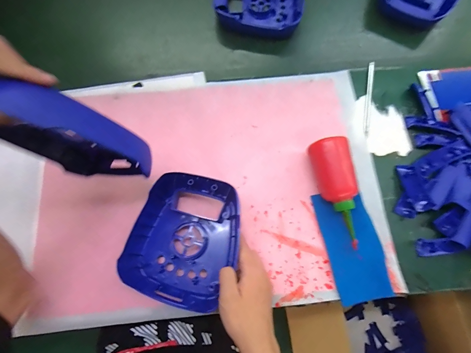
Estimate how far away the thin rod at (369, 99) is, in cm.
47.5
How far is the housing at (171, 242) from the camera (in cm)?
37.2
